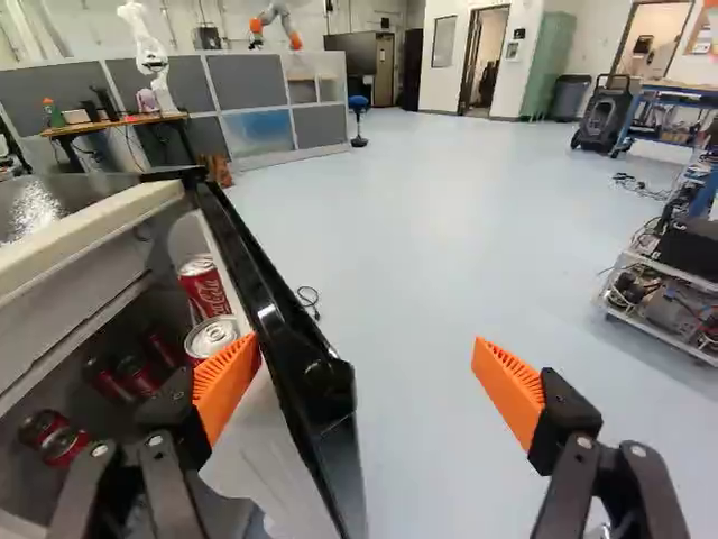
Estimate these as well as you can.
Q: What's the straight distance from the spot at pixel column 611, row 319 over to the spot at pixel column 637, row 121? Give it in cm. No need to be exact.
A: 392 cm
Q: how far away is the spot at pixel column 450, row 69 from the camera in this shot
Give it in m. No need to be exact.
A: 7.02 m
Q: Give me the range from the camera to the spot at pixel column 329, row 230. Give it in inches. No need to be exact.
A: 82 in
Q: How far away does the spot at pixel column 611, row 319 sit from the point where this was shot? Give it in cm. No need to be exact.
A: 128 cm
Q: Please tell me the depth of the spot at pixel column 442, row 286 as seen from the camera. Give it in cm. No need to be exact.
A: 152 cm
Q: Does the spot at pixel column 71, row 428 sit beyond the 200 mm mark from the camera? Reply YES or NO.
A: YES
